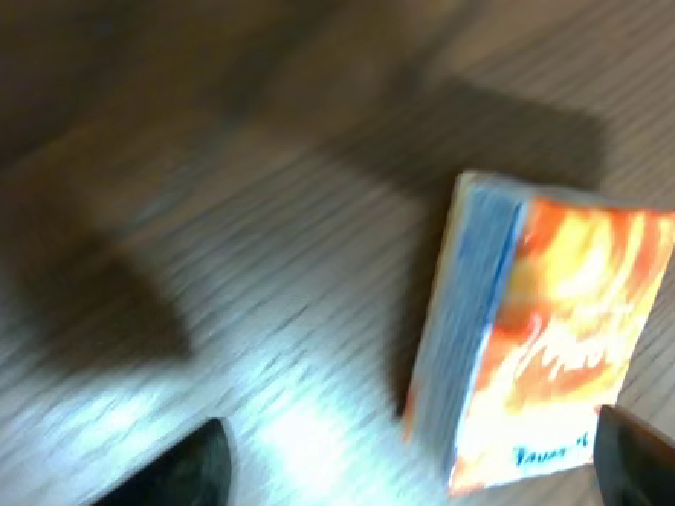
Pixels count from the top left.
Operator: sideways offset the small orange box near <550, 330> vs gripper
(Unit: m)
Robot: 0.033 meters to the right
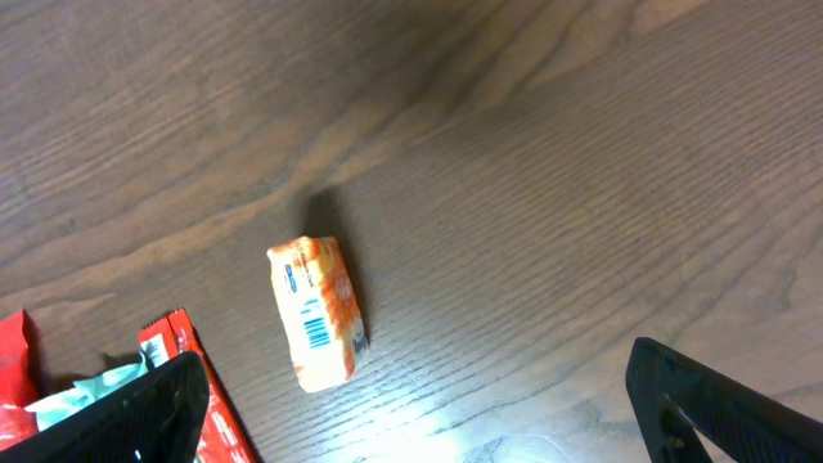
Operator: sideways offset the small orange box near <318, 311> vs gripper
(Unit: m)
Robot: 0.044 meters to the left
